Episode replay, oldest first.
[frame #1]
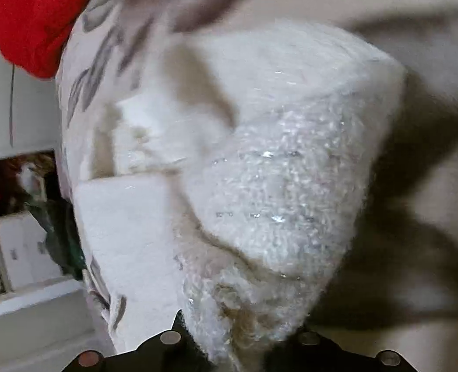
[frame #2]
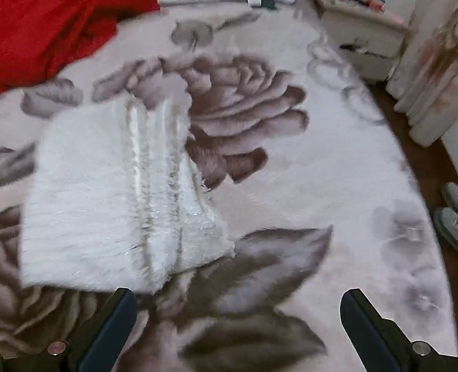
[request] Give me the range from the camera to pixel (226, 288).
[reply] 10.8 inches.
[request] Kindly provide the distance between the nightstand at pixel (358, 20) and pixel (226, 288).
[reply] 42.2 inches.
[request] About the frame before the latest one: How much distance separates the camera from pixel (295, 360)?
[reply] 2.6 inches.
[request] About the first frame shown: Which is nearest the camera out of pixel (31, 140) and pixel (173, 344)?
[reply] Pixel (173, 344).
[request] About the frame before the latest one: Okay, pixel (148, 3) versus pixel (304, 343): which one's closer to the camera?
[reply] Pixel (304, 343).
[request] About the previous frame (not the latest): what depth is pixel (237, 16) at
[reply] 6.9 inches.
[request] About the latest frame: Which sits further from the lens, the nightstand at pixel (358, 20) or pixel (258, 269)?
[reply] The nightstand at pixel (358, 20).
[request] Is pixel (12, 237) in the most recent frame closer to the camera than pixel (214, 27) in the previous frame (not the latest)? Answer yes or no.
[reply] No.
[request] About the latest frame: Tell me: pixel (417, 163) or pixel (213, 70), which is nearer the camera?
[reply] Pixel (213, 70).
